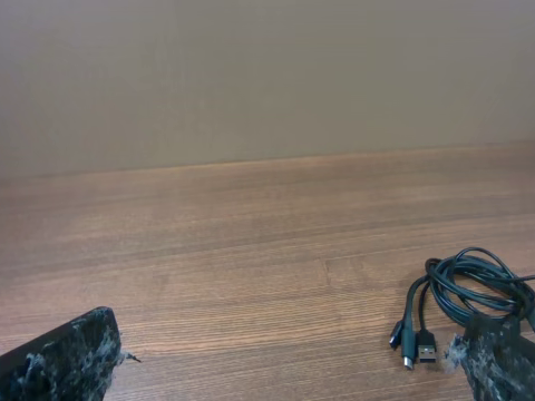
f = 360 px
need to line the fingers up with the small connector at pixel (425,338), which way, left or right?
Right.
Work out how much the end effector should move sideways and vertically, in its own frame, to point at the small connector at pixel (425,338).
Move 10.2 centimetres right and 14.9 centimetres down.
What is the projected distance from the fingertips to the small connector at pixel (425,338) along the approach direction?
Close to 13.7 centimetres.
